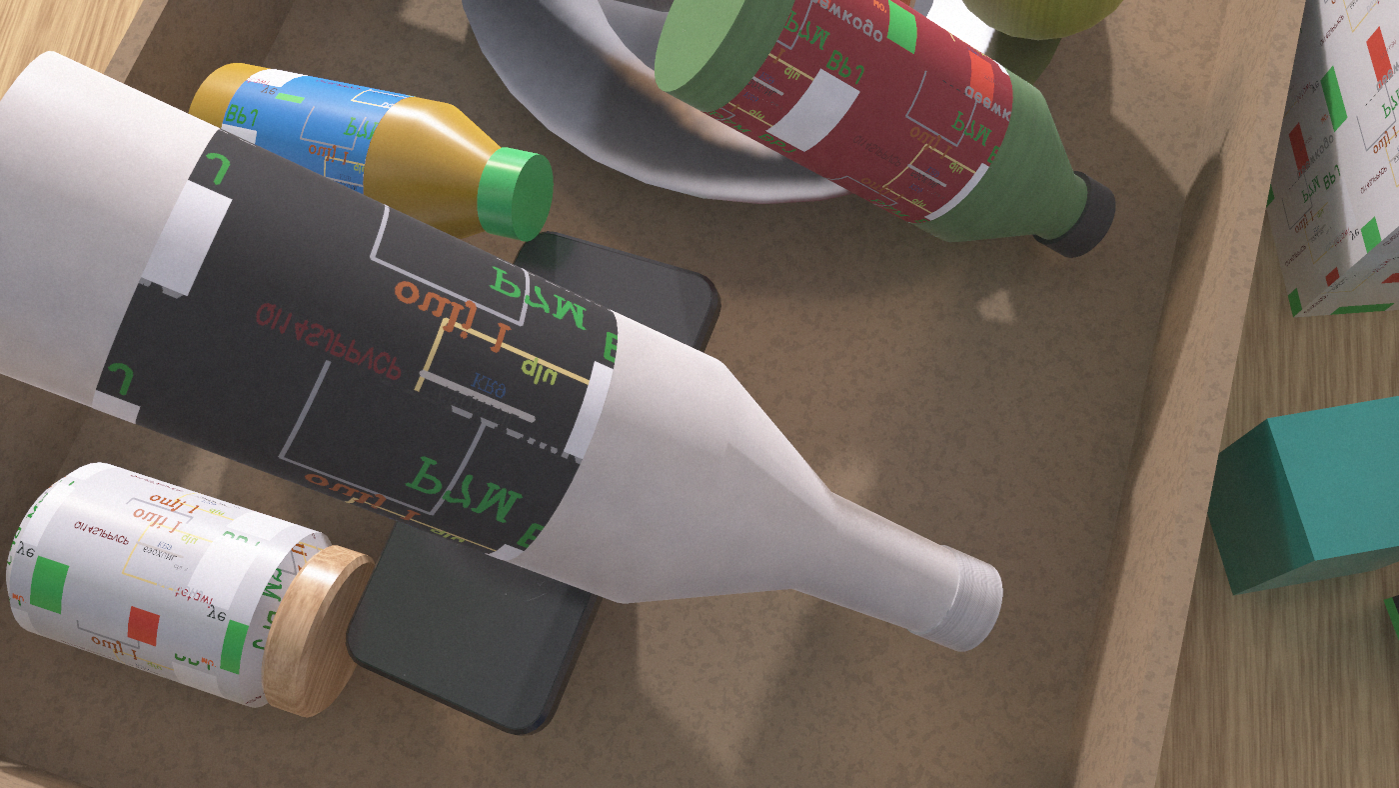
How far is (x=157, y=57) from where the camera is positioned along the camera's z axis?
451 mm

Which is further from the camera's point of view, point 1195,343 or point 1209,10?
point 1209,10

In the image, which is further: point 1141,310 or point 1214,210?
point 1141,310

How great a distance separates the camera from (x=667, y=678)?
1.435 feet

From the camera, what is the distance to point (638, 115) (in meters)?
0.498

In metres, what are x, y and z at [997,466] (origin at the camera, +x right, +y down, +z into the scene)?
(0.111, 0.027, 0.461)

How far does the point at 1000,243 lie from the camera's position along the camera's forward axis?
49.0 cm

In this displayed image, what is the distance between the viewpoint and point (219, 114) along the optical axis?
0.428 m

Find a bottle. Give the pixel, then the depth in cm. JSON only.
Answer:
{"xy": [385, 148], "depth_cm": 40.9}

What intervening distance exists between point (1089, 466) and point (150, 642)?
13.06 inches

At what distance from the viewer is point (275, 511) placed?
459mm

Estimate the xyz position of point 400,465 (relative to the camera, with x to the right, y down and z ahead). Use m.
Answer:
(-0.073, 0.017, 0.302)

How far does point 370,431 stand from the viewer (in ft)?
0.971

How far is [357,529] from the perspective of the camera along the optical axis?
457 mm

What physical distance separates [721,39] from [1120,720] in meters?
0.239

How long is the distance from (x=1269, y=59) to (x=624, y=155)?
236 millimetres

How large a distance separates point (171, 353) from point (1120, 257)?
357mm

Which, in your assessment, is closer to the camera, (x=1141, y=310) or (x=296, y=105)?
(x=296, y=105)
